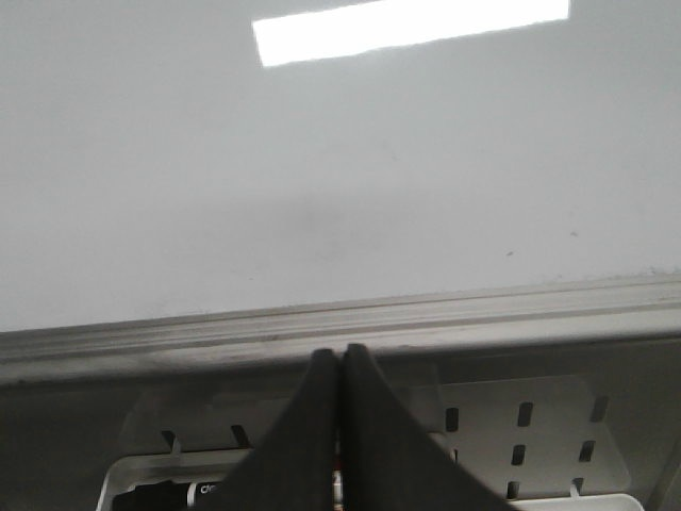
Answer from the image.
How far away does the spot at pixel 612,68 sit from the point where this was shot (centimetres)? about 18.9cm
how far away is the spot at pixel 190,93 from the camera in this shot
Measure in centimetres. about 19.7cm
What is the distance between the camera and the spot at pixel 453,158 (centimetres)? about 19.2cm
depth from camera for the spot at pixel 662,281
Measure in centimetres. about 18.4cm
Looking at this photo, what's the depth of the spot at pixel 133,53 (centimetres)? about 19.9cm
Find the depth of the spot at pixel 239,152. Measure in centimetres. about 19.6cm
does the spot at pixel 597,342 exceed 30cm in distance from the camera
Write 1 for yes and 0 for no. 0
